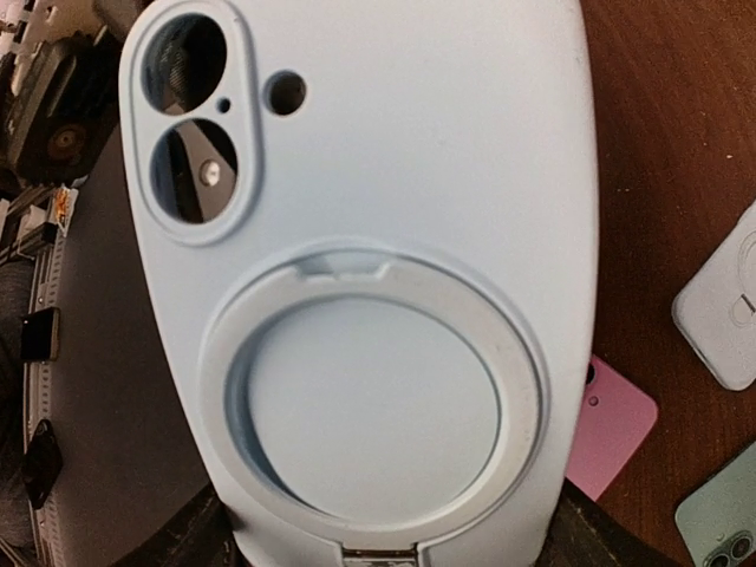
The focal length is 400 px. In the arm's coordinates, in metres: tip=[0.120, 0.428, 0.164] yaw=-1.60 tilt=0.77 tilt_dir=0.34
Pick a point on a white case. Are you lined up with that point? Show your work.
White case: at (715, 307)
Going straight down, the gripper lands at: (390, 495)
Offset right in the image ≈ 0.158 m
Offset up in the image ≈ 0.060 m
Image right, in the arm's axes = (cos(yaw), sin(yaw)) = (cos(-1.60), sin(-1.60)) = (-0.029, -1.000)
Image up, in the arm's axes = (-sin(yaw), cos(yaw)) = (1.000, -0.029)
Move = offset right * image right + offset up * image up = 0.158 * (-0.029, -1.000) + 0.060 * (1.000, -0.029) = (0.055, -0.160) m
New position = tip + move = (0.120, 0.428) + (0.055, -0.160) = (0.175, 0.268) m
Distance to move = sqrt(0.055^2 + (-0.160)^2) = 0.169 m
Lined up (within 0.02 m)? 0.169 >= 0.02, so no
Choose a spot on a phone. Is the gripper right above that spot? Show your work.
Phone: at (618, 414)
Going straight down, the gripper lands at: (390, 495)
Offset right in the image ≈ 0.089 m
Offset up in the image ≈ 0.007 m
Image right, in the arm's axes = (cos(yaw), sin(yaw)) = (cos(-1.60), sin(-1.60)) = (-0.029, -1.000)
Image up, in the arm's axes = (-sin(yaw), cos(yaw)) = (1.000, -0.029)
Move = offset right * image right + offset up * image up = 0.089 * (-0.029, -1.000) + 0.007 * (1.000, -0.029) = (0.004, -0.089) m
New position = tip + move = (0.120, 0.428) + (0.004, -0.089) = (0.124, 0.339) m
Distance to move = sqrt(0.004^2 + (-0.089)^2) = 0.089 m
Lined up (within 0.02 m)? 0.089 >= 0.02, so no
